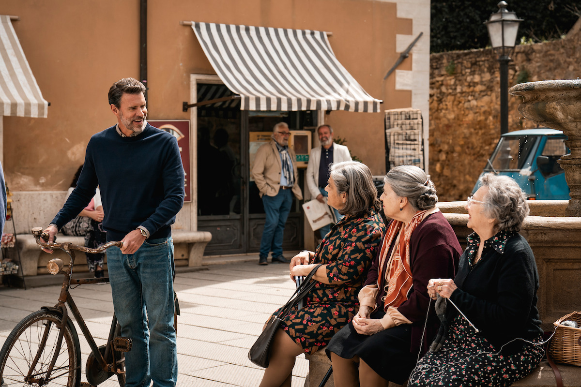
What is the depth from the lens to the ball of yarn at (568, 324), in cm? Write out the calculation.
Opposite edges: (560, 323), (579, 327)
Real size parallel to the image plane ≈ 9.1 cm
Apparent size = √((579 - 560)² + (327 - 323)²) = 19 px
Focal length ≈ 680 px
Depth = focal length · real size / apparent size = 680 · 9.1 / 19 = 325.7 cm
